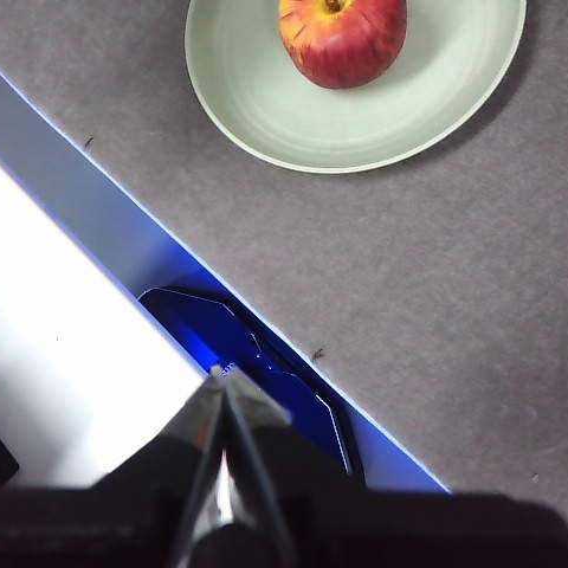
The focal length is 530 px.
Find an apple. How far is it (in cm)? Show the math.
Position in the image: (341, 42)
Opposite edges: (284, 44), (402, 44)
Size in the image = 402 - 284 = 118 px
Actual size: about 6.7 cm
Distance from the camera = focal length * actual size / size in the image = 530 * 6.7 / 118 = 30.1 cm
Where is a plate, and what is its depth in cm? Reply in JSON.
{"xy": [299, 124], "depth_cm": 35.2}
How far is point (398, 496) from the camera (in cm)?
5.8
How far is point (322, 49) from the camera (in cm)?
29.9
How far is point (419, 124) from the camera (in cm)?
32.8
